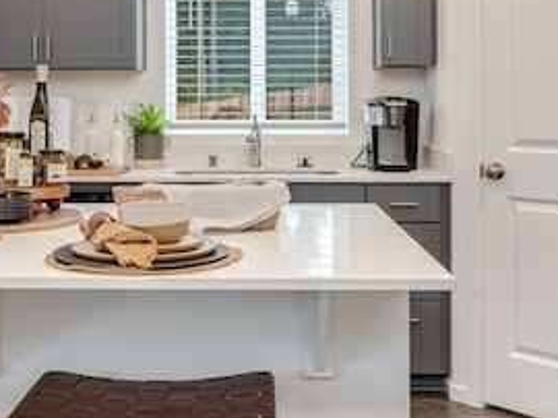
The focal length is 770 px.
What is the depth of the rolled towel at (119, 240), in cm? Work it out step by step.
Edge pixels: (81, 223), (154, 261)
Real span ≈ 16.7 cm
Span in the image = √((154 - 81)² + (261 - 223)²) = 82 px
Distance from the camera = focal length × real span / span in the image = 770 × 16.7 / 82 = 156.8 cm
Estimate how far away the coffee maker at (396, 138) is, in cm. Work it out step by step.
Edge pixels: (393, 96), (393, 171)
Real span ≈ 37.0 cm
Span in the image = 171 - 96 = 75 px
Distance from the camera = focal length × real span / span in the image = 770 × 37.0 / 75 = 379.9 cm
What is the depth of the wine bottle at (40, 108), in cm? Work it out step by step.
Edge pixels: (38, 63), (38, 154)
Real span ≈ 28.5 cm
Span in the image = 154 - 63 = 91 px
Distance from the camera = focal length × real span / span in the image = 770 × 28.5 / 91 = 241.2 cm
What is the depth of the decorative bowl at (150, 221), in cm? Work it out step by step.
Edge pixels: (118, 220), (190, 218)
Real span ≈ 15.0 cm
Span in the image = √((190 - 118)² + (220 - 218)²) = 72 px
Distance from the camera = focal length × real span / span in the image = 770 × 15.0 / 72 = 160.4 cm
